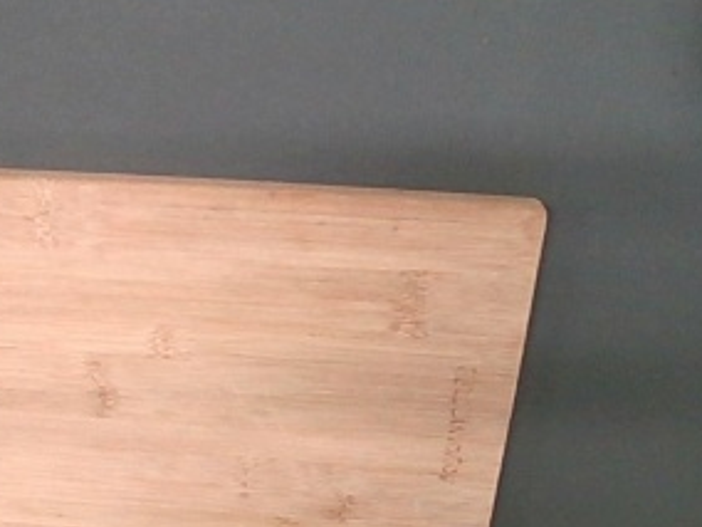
[request] What depth would a depth sensor at the camera report for pixel (x=636, y=288)?
[a] 495 millimeters
[b] 338 millimeters
[reply] [a] 495 millimeters
[request] Distance between pixel (x=517, y=426) and pixel (x=142, y=256) please
[a] 217 millimeters
[b] 149 millimeters
[reply] [a] 217 millimeters
[request] depth from camera for pixel (x=564, y=206)
[a] 104 millimeters
[b] 478 millimeters
[c] 173 millimeters
[d] 288 millimeters
[reply] [b] 478 millimeters
